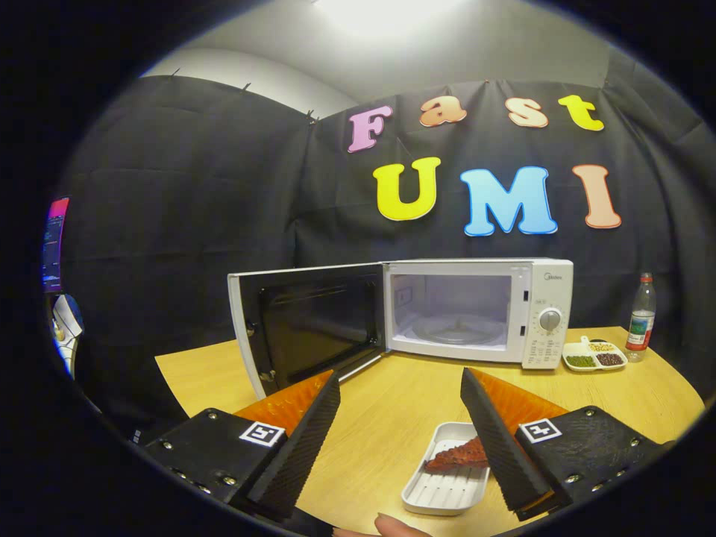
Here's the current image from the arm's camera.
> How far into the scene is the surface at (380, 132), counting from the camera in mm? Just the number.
1060
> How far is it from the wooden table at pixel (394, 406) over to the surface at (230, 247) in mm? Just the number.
980
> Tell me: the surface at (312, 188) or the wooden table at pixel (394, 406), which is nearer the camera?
wooden table at pixel (394, 406)
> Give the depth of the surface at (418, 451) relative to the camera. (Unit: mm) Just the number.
186
